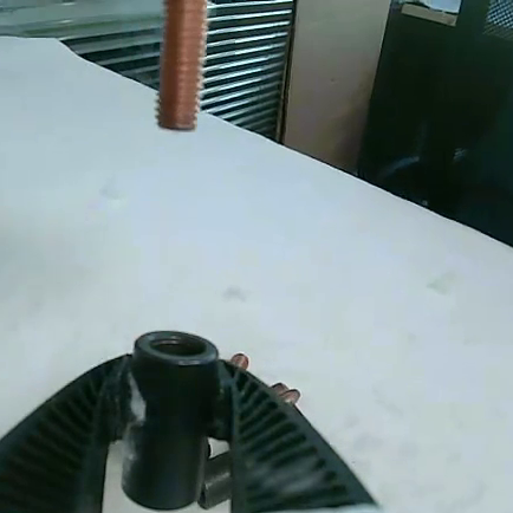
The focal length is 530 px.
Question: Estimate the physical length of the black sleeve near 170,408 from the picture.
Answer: 4.3 centimeters

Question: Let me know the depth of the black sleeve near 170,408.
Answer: 12.2 centimeters

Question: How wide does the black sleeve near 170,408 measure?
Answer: 2.0 centimeters

